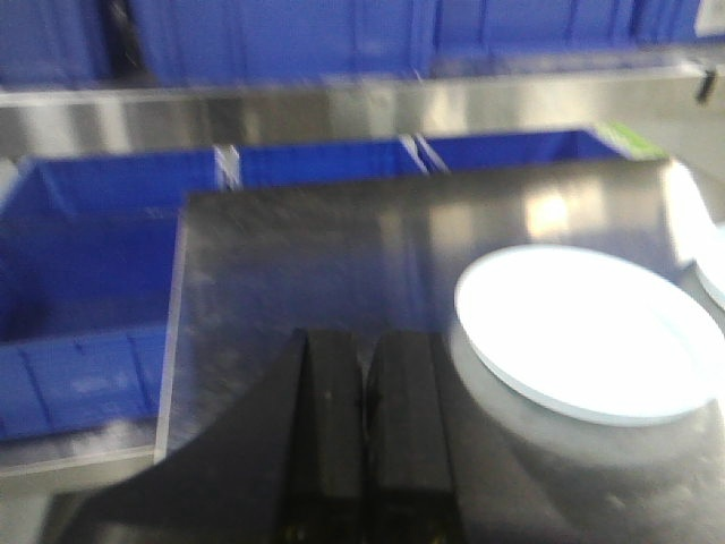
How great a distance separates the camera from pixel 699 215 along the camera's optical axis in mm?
574

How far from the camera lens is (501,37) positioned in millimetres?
771

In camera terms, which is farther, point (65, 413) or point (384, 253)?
point (65, 413)

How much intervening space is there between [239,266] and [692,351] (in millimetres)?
350

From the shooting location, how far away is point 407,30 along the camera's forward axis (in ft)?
2.083

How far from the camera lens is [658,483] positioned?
311mm

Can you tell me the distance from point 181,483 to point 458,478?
34 mm

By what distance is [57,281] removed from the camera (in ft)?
3.693

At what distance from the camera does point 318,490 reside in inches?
3.04

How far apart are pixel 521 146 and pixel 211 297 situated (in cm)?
121.2

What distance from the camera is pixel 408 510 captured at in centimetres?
7.3

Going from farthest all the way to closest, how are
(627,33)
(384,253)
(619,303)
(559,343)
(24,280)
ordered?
(24,280)
(627,33)
(384,253)
(619,303)
(559,343)

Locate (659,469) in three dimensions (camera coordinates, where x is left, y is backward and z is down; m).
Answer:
(-0.176, -0.318, 0.126)

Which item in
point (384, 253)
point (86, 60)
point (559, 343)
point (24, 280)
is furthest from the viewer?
point (24, 280)

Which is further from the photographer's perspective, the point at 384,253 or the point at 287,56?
the point at 287,56

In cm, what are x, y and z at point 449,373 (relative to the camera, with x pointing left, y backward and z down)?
(-1.8, -10.1, 2.3)

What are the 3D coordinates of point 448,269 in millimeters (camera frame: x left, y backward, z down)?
(-88, -489, 19)

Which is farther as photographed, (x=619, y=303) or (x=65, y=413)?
(x=65, y=413)

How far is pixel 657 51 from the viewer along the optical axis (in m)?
0.806

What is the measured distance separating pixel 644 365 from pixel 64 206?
4.584 feet

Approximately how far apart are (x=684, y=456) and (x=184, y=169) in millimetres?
1335

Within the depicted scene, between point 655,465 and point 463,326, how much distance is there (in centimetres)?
13.7

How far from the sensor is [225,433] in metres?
0.078
